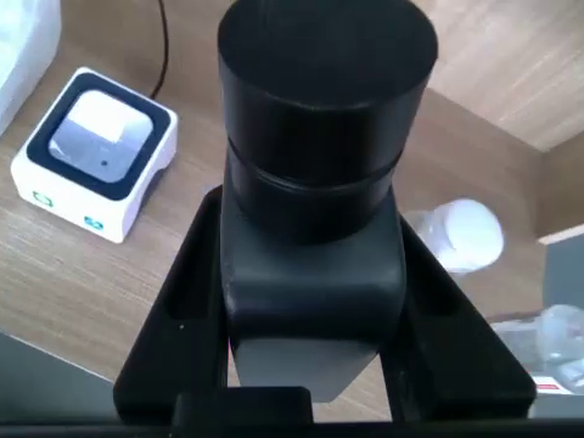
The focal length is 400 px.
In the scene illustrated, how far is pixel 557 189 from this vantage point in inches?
20.98

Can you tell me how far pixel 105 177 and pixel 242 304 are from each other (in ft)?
0.88

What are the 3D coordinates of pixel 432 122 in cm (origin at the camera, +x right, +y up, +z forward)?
(18.5, 12.9, 54.2)

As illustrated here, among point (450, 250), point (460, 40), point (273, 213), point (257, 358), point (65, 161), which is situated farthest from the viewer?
point (460, 40)

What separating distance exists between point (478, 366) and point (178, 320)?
2.23 inches

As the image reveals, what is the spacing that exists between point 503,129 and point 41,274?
60.3cm

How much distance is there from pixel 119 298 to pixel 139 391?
0.964 ft

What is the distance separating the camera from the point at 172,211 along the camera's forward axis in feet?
1.22

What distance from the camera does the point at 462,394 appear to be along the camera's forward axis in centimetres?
6.9

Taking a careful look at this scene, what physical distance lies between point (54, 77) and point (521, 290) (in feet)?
1.86

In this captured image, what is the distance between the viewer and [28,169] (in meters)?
0.28

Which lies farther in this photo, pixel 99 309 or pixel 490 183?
pixel 490 183

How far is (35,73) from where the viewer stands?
13.18 inches

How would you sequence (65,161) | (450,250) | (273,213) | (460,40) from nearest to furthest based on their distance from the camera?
(273,213)
(450,250)
(65,161)
(460,40)

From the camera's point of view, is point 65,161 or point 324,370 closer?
point 324,370

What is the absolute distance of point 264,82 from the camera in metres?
0.05

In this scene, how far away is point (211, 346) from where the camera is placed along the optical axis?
0.242ft

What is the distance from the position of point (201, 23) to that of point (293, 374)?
45.2cm

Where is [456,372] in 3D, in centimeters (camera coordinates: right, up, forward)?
(2.9, -2.7, 7.2)

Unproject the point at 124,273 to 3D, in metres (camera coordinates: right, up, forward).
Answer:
(-0.147, -0.047, 0.336)

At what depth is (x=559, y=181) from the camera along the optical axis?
53.7 centimetres

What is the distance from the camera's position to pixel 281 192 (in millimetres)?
65

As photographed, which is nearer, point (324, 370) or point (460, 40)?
point (324, 370)
